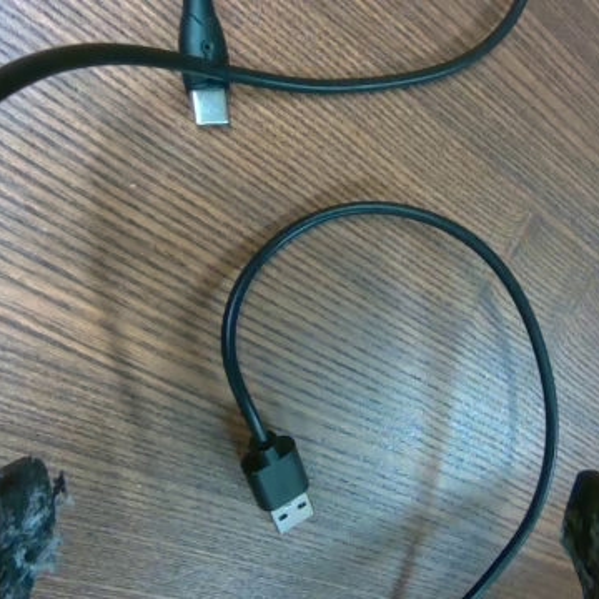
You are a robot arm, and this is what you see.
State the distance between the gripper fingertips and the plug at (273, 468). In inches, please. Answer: ~1.9in.
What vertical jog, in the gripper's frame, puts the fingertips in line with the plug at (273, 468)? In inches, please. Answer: 1.2in down.
